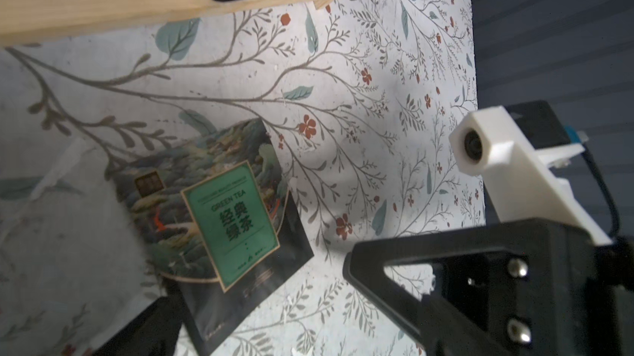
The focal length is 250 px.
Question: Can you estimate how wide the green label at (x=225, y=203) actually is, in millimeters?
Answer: 36 mm, roughly.

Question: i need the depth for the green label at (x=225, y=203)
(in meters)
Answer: About 0.129 m from the camera.

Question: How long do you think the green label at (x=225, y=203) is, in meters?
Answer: close to 0.050 m

